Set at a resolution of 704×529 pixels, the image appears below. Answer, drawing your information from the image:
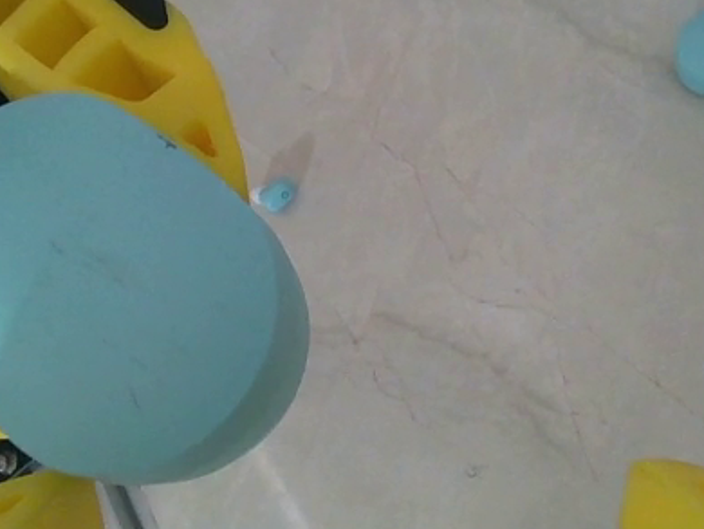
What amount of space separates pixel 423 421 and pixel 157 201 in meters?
0.287

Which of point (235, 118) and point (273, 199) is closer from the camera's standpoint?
point (273, 199)

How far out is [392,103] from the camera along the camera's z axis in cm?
41.4

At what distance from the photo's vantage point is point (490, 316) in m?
0.357

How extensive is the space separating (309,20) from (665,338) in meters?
0.288

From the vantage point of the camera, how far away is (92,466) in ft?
0.266

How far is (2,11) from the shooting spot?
112 millimetres

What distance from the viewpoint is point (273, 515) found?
0.370 meters

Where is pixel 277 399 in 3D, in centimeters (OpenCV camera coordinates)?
(-0.9, 1.7, 8.9)

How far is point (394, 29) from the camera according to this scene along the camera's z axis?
429 mm

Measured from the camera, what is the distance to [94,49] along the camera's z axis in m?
0.108

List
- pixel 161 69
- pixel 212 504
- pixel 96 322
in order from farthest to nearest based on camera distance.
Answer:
pixel 212 504 → pixel 161 69 → pixel 96 322

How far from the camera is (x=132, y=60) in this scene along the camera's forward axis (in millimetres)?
110

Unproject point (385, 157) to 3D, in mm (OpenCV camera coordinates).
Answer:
(19, -61, 405)

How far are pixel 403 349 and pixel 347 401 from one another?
0.040 metres

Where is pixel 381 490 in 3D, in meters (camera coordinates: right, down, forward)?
(0.015, 0.110, 0.353)

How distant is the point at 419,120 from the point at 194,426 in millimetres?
343

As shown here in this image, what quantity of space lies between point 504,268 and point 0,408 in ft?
0.994

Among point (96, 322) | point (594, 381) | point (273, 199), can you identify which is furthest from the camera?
point (273, 199)

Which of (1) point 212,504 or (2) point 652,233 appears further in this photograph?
(1) point 212,504

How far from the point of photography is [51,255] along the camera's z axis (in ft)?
0.280

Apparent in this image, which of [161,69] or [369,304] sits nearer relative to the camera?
[161,69]

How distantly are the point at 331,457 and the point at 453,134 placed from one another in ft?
0.609
